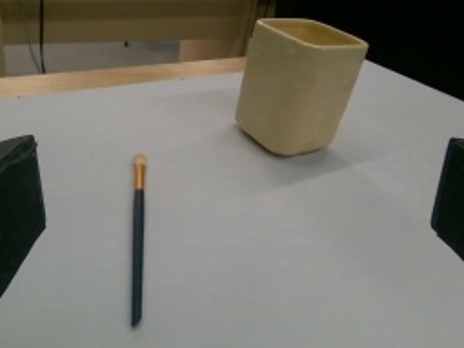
the cup located at [299, 86] width across: 0.10 m
distant one of the cup located at [299, 86], the brush located at [137, 243]: The cup
distance between the brush located at [137, 243] and the cup located at [299, 86]: 0.19 m
